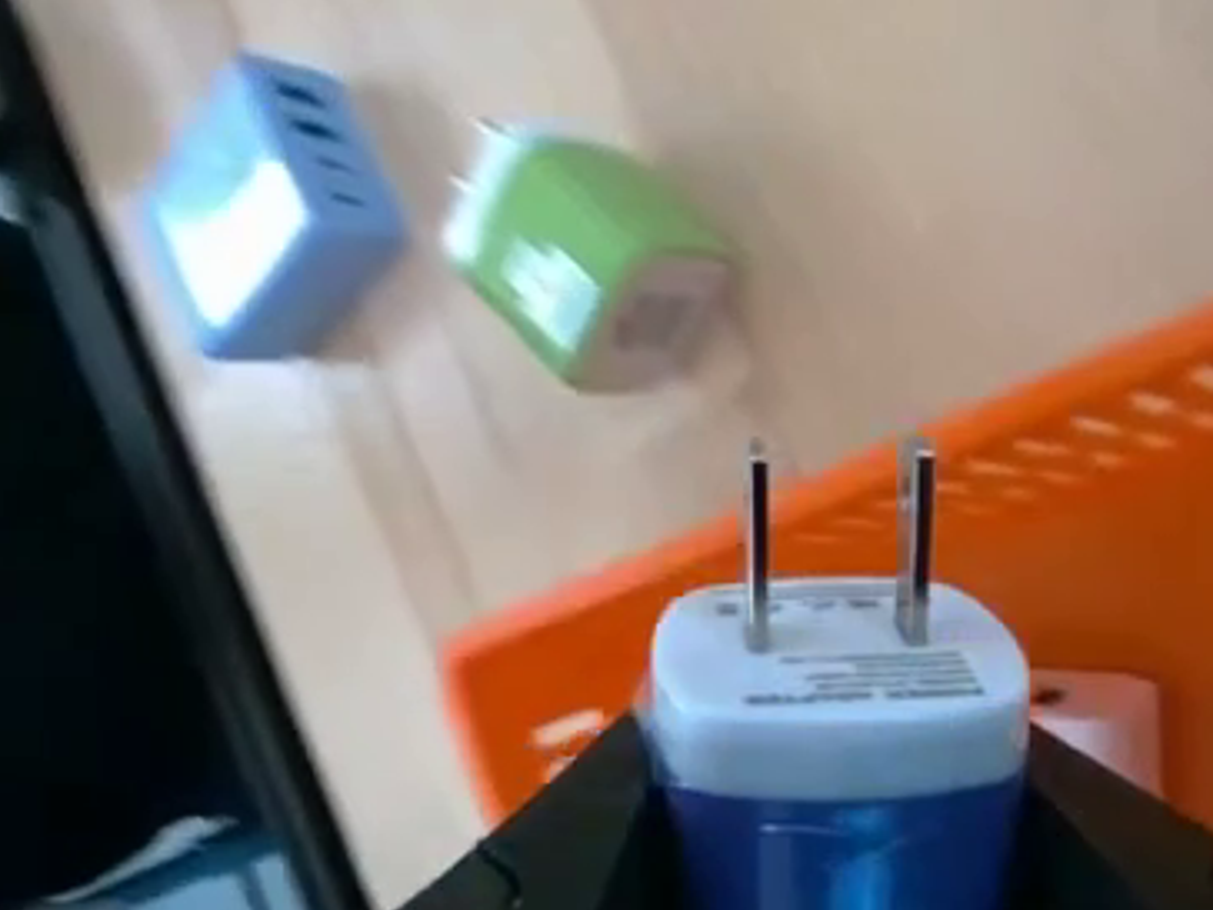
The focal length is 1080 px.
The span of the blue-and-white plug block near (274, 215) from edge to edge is 5.7 cm.
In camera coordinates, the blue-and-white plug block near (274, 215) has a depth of 23.2 cm.
